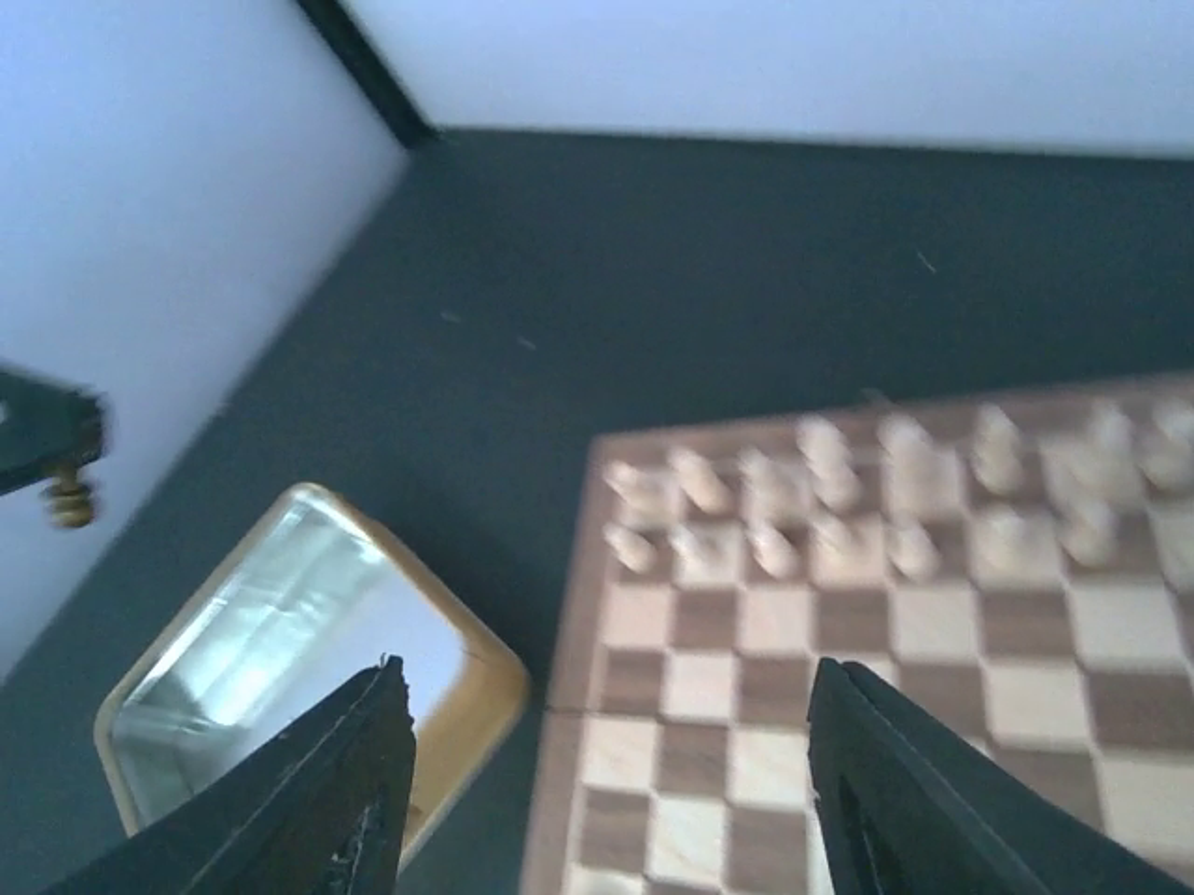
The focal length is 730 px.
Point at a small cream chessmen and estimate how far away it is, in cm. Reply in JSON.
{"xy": [631, 549], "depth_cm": 33.7}
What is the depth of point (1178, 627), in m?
0.245
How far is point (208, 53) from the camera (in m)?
0.611
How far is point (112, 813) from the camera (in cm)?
44.2
